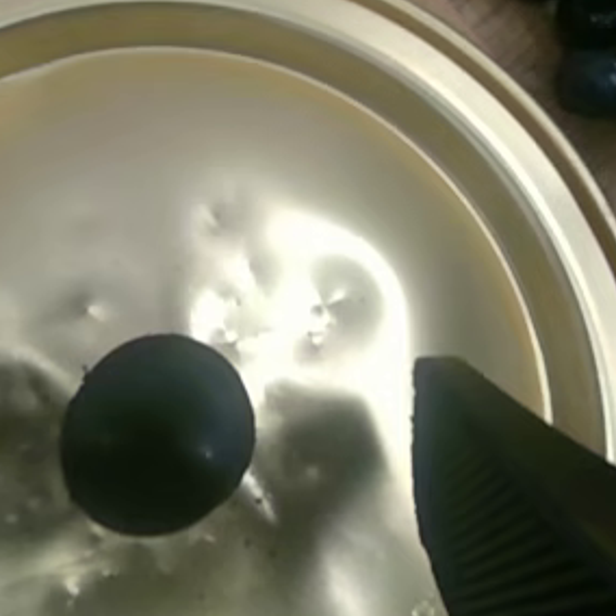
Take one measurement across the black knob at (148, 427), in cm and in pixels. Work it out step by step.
Real size ~ 2.4 cm
Endpoints: (90, 369), (221, 501)
Apparent size = sqrt((221 - 90)**2 + (501 - 369)**2) = 186 px
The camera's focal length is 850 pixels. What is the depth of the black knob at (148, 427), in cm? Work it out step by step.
Depth = focal length * real size / apparent size = 850 * 2.4 / 186 = 11.0 cm
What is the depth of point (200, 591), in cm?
12.7
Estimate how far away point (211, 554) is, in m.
0.128
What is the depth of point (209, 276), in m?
0.138
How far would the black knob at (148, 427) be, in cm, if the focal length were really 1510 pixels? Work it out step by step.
Depth = focal length * real size / apparent size = 1510 * 2.4 / 186 = 19.5 cm
